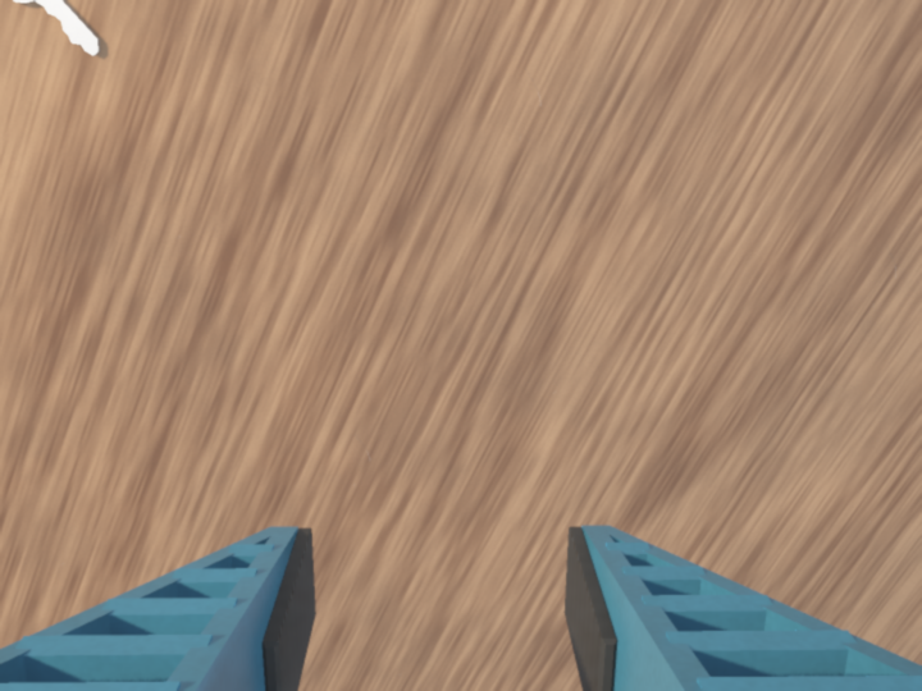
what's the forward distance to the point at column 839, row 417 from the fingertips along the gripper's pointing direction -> 25.1 centimeters
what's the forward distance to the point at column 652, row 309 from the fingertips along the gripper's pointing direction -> 24.4 centimeters
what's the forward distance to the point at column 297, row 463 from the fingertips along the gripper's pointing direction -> 24.6 centimeters
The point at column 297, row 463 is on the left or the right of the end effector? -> left
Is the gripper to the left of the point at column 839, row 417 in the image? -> yep
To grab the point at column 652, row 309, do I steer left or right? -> right
